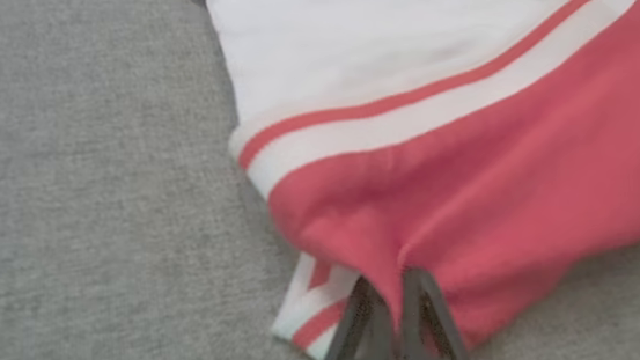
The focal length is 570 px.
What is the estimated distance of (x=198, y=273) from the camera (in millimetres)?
111

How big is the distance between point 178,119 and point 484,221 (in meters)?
0.08

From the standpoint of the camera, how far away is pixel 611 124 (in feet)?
0.41

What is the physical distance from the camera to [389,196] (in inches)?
4.42

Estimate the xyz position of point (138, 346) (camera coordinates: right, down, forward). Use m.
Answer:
(-0.031, 0.029, 0.099)

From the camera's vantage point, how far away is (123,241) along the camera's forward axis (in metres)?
0.12

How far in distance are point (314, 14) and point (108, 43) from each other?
2.31 inches

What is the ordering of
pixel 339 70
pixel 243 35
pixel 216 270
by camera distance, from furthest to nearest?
pixel 243 35
pixel 339 70
pixel 216 270

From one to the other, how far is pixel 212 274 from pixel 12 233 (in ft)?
0.13

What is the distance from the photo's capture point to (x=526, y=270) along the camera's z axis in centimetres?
10.3

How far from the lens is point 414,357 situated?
7.8 cm

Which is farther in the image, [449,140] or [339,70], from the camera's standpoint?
[339,70]

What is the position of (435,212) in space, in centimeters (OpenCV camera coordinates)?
(2.3, 0.6, 11.2)

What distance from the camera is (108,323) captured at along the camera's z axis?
0.10 metres

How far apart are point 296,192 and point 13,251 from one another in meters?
0.06

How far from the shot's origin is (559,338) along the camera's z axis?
0.10m

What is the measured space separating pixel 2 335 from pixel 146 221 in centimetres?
3.3

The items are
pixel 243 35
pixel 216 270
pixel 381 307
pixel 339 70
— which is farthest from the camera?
pixel 243 35

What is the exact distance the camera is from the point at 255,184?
117 millimetres

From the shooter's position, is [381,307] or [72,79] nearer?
[381,307]

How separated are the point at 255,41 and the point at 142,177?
0.05m

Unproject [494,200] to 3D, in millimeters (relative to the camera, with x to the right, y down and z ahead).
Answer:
(36, 4, 112)

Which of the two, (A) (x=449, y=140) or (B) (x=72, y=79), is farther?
(B) (x=72, y=79)
